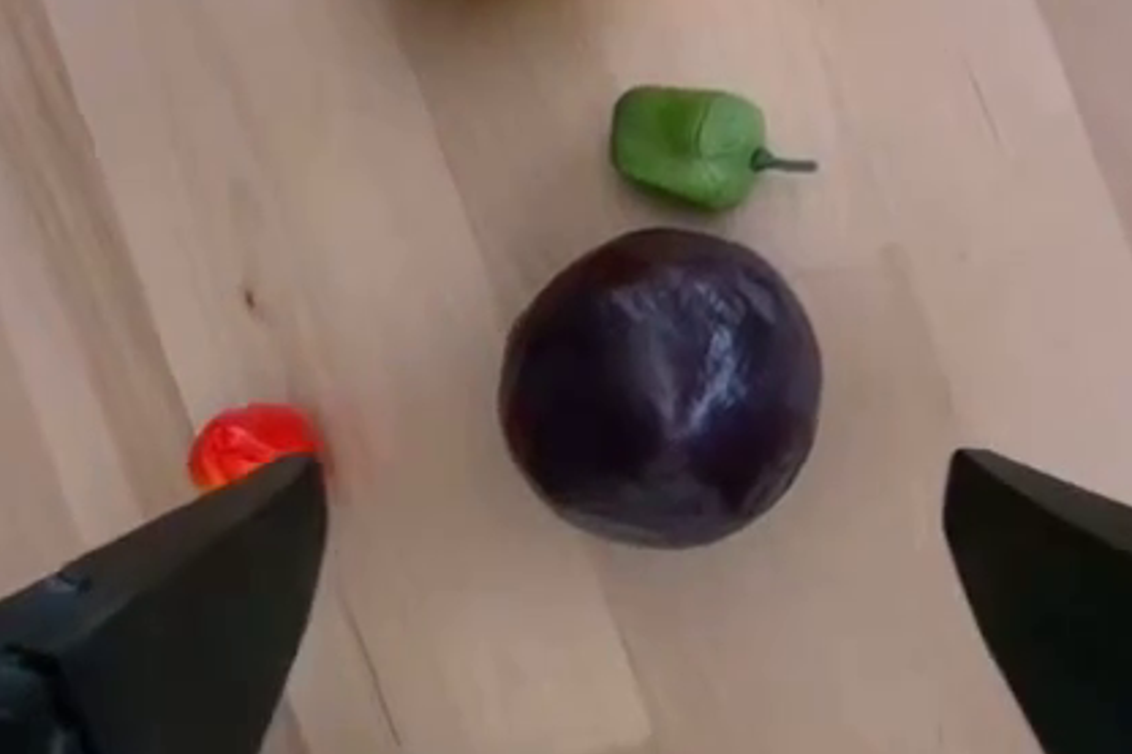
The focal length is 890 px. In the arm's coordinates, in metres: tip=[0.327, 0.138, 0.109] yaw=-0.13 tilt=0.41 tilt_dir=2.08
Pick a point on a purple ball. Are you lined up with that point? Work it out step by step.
Purple ball: at (662, 385)
Spot straight below the gripper: (683, 438)
Gap right in the image ≈ -0.004 m
Gap up in the image ≈ 0.009 m
Image right, in the arm's axes = (cos(yaw), sin(yaw)) = (cos(-0.13), sin(-0.13)) = (0.992, -0.130)
Image up, in the arm's axes = (-sin(yaw), cos(yaw)) = (0.130, 0.992)
Move = gap right * image right + gap up * image up = -0.004 * (0.992, -0.130) + 0.009 * (0.130, 0.992) = (-0.003, 0.009) m
Target = tip + move = (0.327, 0.138) + (-0.003, 0.009) = (0.324, 0.147) m
Distance to move = sqrt((-0.003)^2 + 0.009^2) = 0.009 m
Lined up (within 0.02 m)? 0.009 < 0.02, so yes
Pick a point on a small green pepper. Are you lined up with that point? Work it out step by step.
Small green pepper: at (695, 145)
Spot straight below the gripper: (683, 438)
Gap right in the image ≈ -0.002 m
Gap up in the image ≈ 0.058 m
Image right, in the arm's axes = (cos(yaw), sin(yaw)) = (cos(-0.13), sin(-0.13)) = (0.992, -0.130)
Image up, in the arm's axes = (-sin(yaw), cos(yaw)) = (0.130, 0.992)
Move = gap right * image right + gap up * image up = -0.002 * (0.992, -0.130) + 0.058 * (0.130, 0.992) = (0.006, 0.058) m
Target = tip + move = (0.327, 0.138) + (0.006, 0.058) = (0.333, 0.196) m
Distance to move = sqrt(0.006^2 + 0.058^2) = 0.058 m
Lined up (within 0.02 m)? 0.058 >= 0.02, so no
